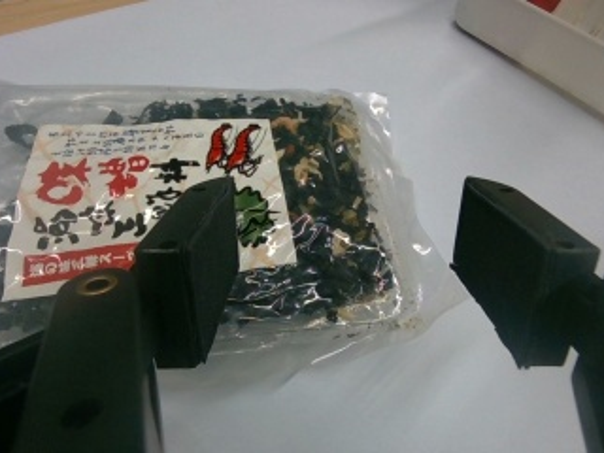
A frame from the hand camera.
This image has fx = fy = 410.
1. Say the depth of the seaweed bag seen at [267, 187].
20.5 centimetres.
2. Say the depth of the spot at [174, 299].
7.8 centimetres.
3. Say the depth of the spot at [78, 299].
7.2 centimetres.
4. Say the depth of the spot at [263, 199].
20.0 centimetres.
5. Say the depth of the spot at [131, 244].
18.1 centimetres.
6. Say the depth of the spot at [363, 336].
18.6 centimetres.
7. If I'm looking through this camera, how far away is the spot at [285, 216]?
19.5 centimetres.
